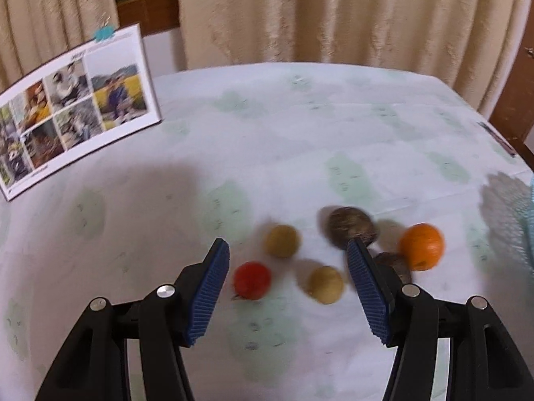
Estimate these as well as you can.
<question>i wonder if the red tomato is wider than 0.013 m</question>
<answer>yes</answer>
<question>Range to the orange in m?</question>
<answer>The camera sees the orange at a depth of 0.16 m.</answer>
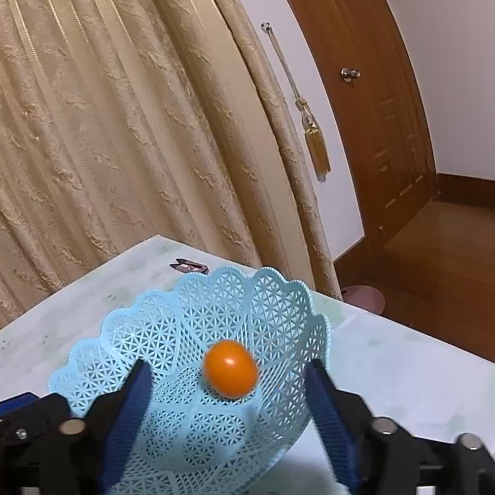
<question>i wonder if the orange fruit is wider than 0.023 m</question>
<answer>yes</answer>
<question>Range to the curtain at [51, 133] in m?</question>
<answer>The camera sees the curtain at a depth of 0.58 m.</answer>
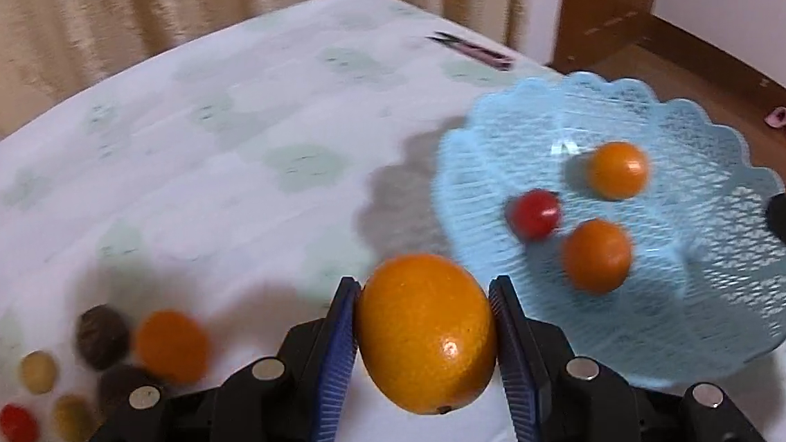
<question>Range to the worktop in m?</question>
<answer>The camera sees the worktop at a depth of 0.29 m.</answer>
